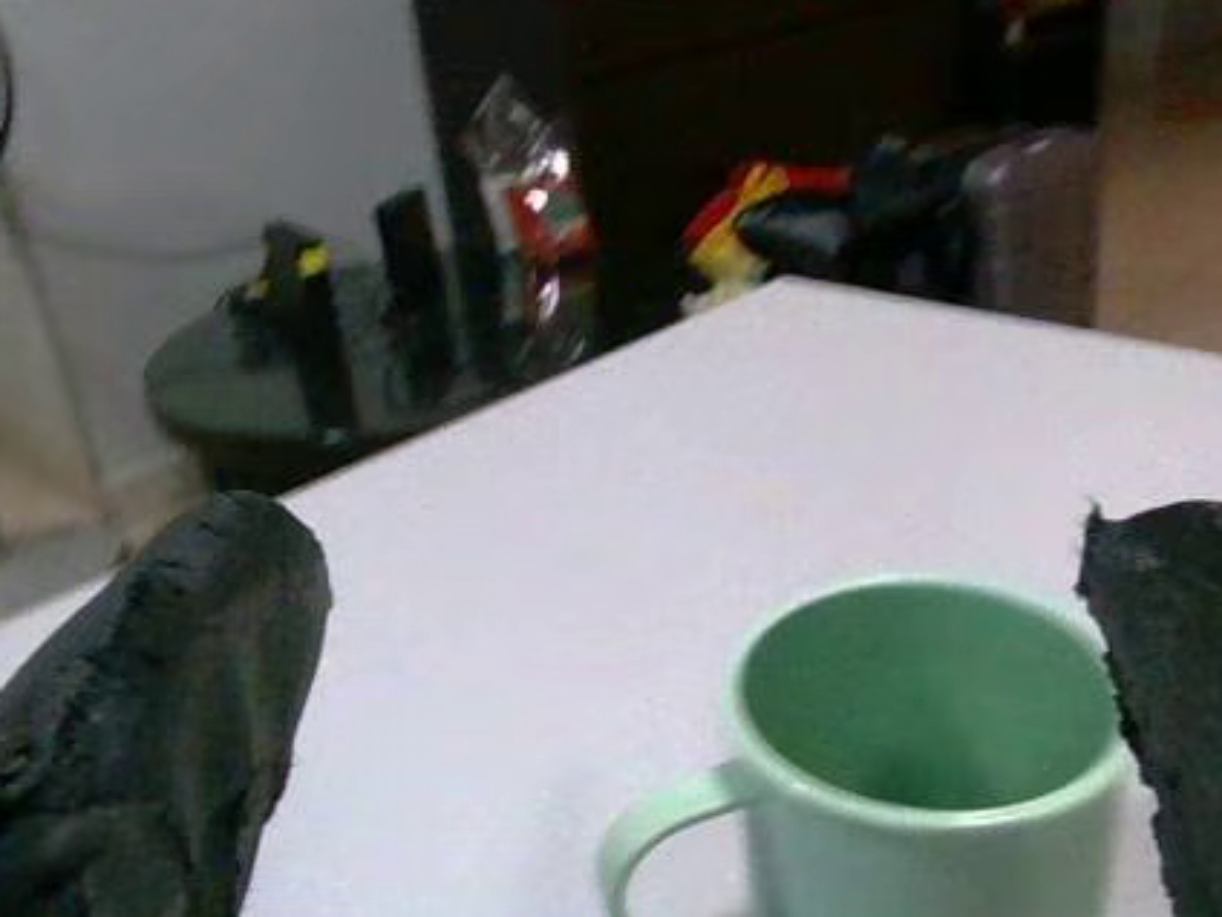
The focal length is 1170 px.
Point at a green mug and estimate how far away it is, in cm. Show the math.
Pixel: (929, 829)
Edges: (659, 795), (1112, 866)
Apparent span = sqrt((1112 - 659)^2 + (866 - 795)^2) = 459 px
Actual span: about 9.1 cm
Distance from the camera = focal length * actual span / apparent span = 1170 * 9.1 / 459 = 23.2 cm
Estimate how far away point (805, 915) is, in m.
0.237
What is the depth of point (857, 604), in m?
0.275
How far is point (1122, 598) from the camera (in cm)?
9.3
